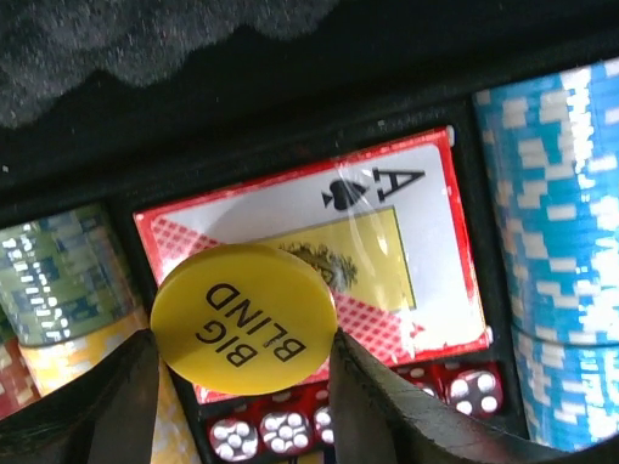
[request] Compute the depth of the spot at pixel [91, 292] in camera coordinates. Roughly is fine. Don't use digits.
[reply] fourteen centimetres
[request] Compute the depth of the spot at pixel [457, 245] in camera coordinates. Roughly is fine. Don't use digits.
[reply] fifteen centimetres
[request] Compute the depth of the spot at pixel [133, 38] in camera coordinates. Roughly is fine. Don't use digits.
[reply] eleven centimetres
